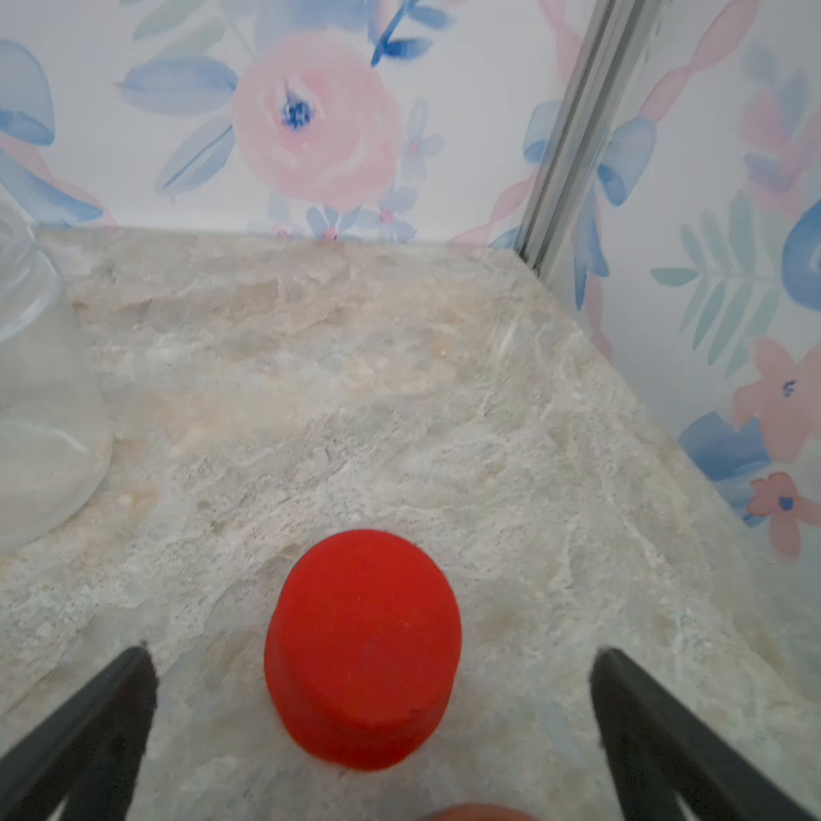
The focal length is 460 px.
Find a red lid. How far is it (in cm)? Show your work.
Location: (365, 634)
Edge pixels: (272, 618), (453, 678)
Size in the image = √((453 − 272)² + (678 − 618)²) = 191 px
True size ≈ 6.2 cm
Depth = focal length × true size / size in the image = 460 × 6.2 / 191 = 14.9 cm
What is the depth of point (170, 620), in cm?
17.6
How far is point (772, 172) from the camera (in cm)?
27.2
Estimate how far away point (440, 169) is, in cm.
44.0
